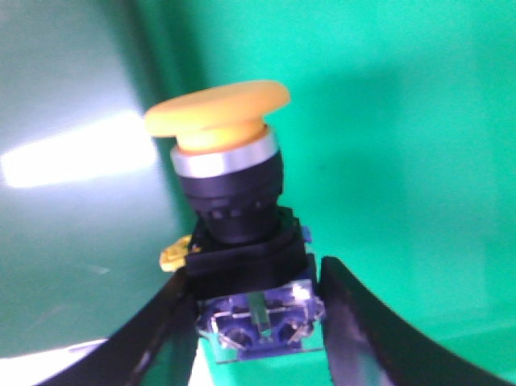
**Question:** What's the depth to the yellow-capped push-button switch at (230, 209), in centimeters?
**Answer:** 9.7 centimeters

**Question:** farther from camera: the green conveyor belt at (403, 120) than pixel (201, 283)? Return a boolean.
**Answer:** True

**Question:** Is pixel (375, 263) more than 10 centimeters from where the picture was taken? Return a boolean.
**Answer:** True

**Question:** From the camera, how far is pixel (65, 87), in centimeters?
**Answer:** 15.9 centimeters

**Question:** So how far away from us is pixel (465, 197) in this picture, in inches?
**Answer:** 9.0 inches

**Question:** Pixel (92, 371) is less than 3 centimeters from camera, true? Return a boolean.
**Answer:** False

